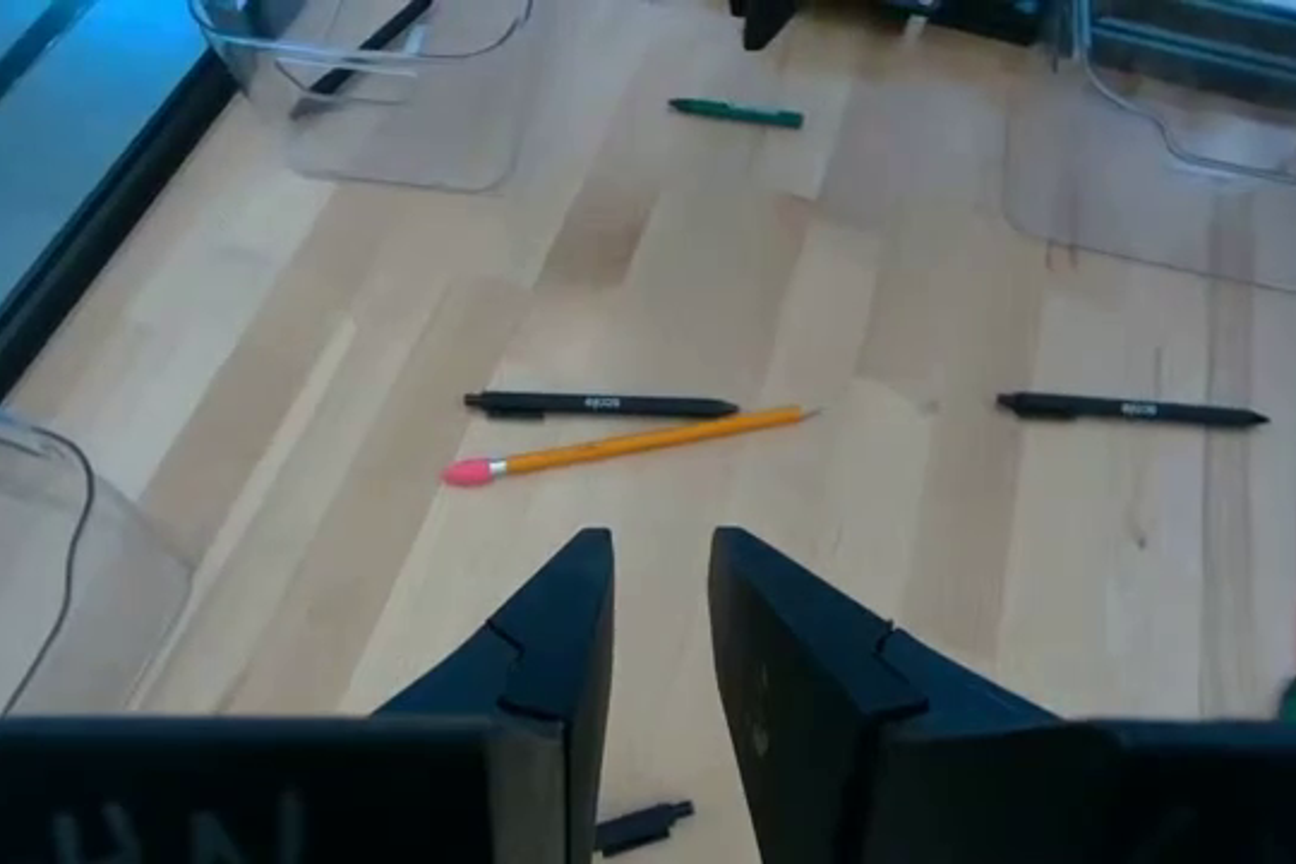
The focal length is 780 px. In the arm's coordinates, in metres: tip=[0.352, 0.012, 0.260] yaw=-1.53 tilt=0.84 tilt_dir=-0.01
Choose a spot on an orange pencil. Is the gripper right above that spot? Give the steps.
Orange pencil: at (634, 440)
Going straight down, the gripper lands at: (585, 765)
Error right in the image ~ 0.024 m
Error up in the image ~ 0.157 m
Image right, in the arm's axes = (cos(yaw), sin(yaw)) = (cos(-1.53), sin(-1.53)) = (0.041, -0.999)
Image up, in the arm's axes = (-sin(yaw), cos(yaw)) = (0.999, 0.041)
Move = error right * image right + error up * image up = 0.024 * (0.041, -0.999) + 0.157 * (0.999, 0.041) = (0.158, -0.018) m
New position = tip + move = (0.352, 0.012) + (0.158, -0.018) = (0.510, -0.006) m
Length of the move = sqrt(0.158**2 + (-0.018)**2) = 0.159 m
Lined up (within 0.02 m)? 0.159 >= 0.02, so no
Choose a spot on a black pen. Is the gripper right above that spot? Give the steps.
Black pen: at (603, 404)
Going straight down, the gripper lands at: (585, 765)
Error right in the image ~ 0.008 m
Error up in the image ~ 0.177 m
Image right, in the arm's axes = (cos(yaw), sin(yaw)) = (cos(-1.53), sin(-1.53)) = (0.041, -0.999)
Image up, in the arm's axes = (-sin(yaw), cos(yaw)) = (0.999, 0.041)
Move = error right * image right + error up * image up = 0.008 * (0.041, -0.999) + 0.177 * (0.999, 0.041) = (0.177, -0.001) m
New position = tip + move = (0.352, 0.012) + (0.177, -0.001) = (0.529, 0.011) m
Length of the move = sqrt(0.177**2 + (-0.001)**2) = 0.177 m
Lined up (within 0.02 m)? 0.177 >= 0.02, so no
